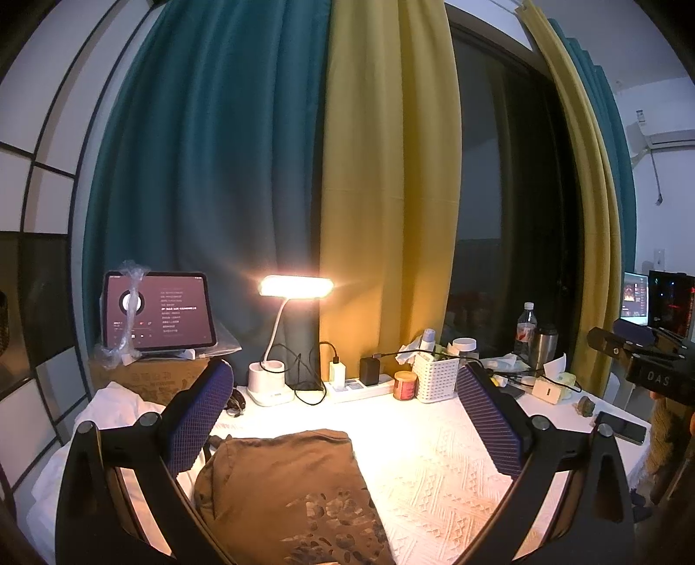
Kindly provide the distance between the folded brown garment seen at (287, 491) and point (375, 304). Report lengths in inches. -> 17.9 in
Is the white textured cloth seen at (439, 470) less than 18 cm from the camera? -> no
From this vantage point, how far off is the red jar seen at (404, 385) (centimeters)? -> 61.9 cm
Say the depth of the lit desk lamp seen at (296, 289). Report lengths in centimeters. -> 49.4 cm
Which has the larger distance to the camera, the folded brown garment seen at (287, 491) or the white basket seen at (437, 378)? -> the white basket
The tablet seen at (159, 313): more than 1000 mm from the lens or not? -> no
